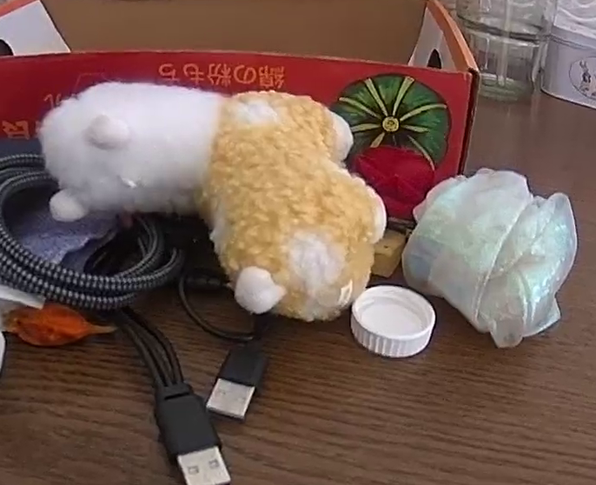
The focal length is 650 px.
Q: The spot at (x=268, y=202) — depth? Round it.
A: ~21 centimetres.
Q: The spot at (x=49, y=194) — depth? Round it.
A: ~26 centimetres.
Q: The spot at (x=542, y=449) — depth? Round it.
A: ~19 centimetres.
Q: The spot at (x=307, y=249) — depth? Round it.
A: ~21 centimetres.
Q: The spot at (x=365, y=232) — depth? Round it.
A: ~22 centimetres.
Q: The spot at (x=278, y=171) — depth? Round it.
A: ~22 centimetres.
